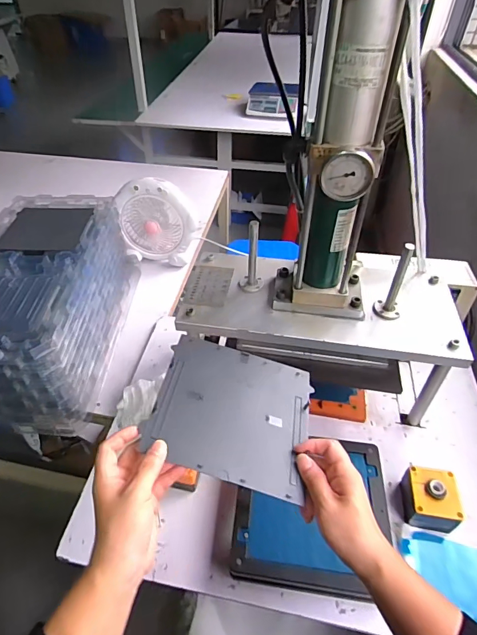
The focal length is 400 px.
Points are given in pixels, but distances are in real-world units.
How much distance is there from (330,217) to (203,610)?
83.5cm

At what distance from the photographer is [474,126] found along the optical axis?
4.201 ft

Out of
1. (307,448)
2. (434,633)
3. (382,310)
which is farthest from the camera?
(382,310)

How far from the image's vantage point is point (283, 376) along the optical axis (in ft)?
1.827

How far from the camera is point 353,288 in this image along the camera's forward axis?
0.740 metres

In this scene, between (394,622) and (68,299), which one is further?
(68,299)

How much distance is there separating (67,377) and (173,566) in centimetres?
36.8

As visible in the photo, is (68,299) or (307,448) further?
(68,299)

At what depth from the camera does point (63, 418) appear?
808 millimetres

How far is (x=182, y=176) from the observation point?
1552 millimetres

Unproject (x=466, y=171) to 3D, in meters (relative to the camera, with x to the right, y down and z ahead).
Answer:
(0.766, -0.499, 1.353)

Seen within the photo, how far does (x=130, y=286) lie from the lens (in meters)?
1.074

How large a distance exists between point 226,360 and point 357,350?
0.861 feet

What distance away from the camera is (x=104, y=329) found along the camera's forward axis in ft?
3.036

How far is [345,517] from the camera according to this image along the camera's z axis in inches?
16.44

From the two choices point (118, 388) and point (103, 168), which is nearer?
point (118, 388)

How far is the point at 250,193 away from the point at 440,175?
130.2cm

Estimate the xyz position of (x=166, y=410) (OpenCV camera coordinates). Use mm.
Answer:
(-85, 106, 465)

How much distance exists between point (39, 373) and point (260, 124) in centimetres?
164.4

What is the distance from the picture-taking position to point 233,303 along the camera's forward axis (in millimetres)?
729

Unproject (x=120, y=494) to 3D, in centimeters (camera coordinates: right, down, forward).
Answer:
(-11.2, 16.6, 38.3)

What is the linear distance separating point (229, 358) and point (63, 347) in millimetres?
357

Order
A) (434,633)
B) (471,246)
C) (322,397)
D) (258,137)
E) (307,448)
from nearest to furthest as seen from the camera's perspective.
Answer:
(434,633) < (307,448) < (322,397) < (471,246) < (258,137)
